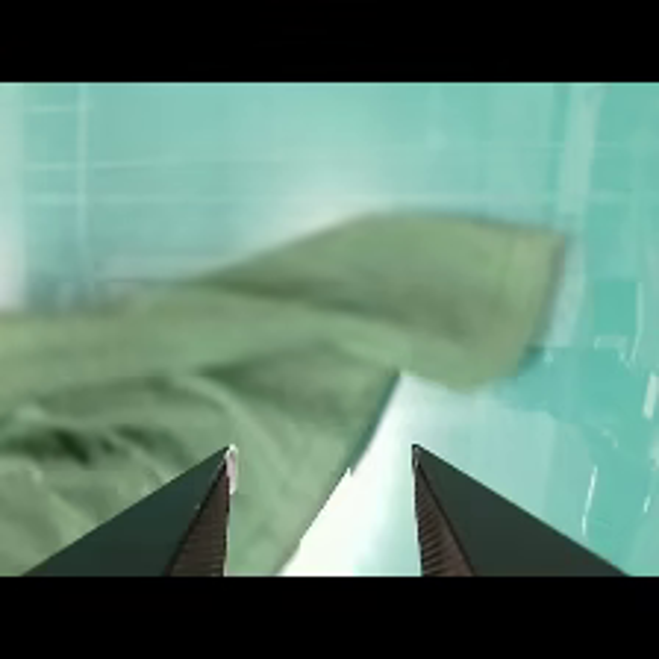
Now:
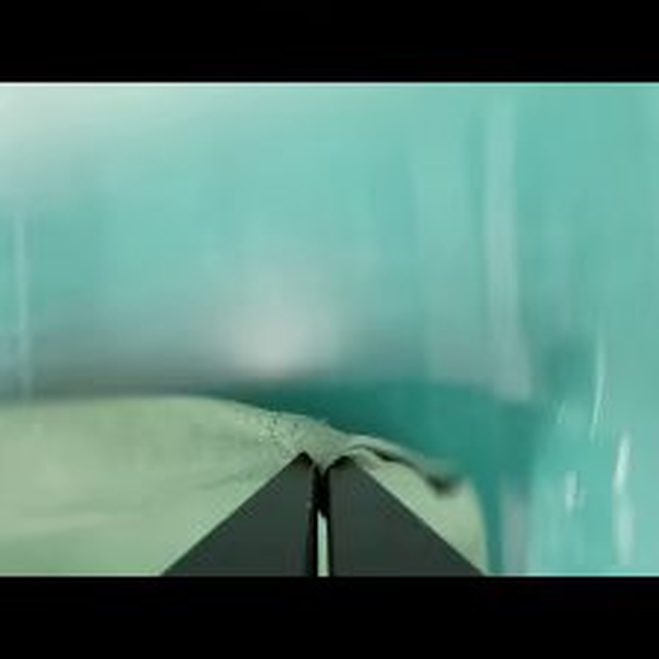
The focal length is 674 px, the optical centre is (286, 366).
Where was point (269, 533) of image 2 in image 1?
on the gripper
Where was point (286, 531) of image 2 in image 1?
on the gripper
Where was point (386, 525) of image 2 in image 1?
on the gripper
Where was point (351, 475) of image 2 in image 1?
on the gripper
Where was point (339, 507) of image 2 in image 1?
on the gripper
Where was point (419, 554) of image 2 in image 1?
on the gripper
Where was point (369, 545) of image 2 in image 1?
on the gripper
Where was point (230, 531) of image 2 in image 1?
on the gripper
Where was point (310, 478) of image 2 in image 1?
on the gripper
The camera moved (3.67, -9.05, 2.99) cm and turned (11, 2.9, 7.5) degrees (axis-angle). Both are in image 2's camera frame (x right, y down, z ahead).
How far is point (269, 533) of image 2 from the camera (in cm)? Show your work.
Match in image 1: it moves with the camera, so can't triangulate
Estimated depth: about 11.8 cm
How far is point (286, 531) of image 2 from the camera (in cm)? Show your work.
Match in image 1: it moves with the camera, so can't triangulate
Estimated depth: about 12.0 cm
